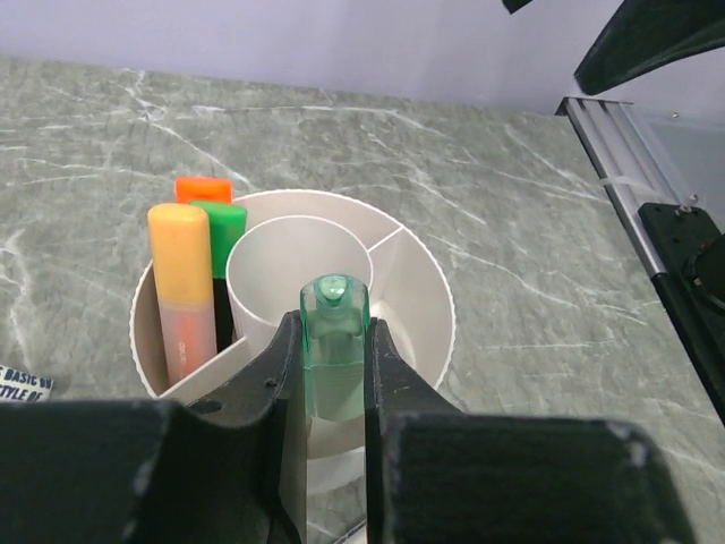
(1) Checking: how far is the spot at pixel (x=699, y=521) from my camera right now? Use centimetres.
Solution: 26.2 cm
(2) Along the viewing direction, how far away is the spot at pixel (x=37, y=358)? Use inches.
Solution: 10.7 in
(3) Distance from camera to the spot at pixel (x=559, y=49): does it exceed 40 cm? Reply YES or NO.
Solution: YES
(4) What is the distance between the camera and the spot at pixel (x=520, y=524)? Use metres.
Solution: 0.029 m
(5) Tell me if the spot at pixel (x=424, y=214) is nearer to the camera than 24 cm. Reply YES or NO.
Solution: NO
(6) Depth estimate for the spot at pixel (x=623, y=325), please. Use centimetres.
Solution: 34.4 cm
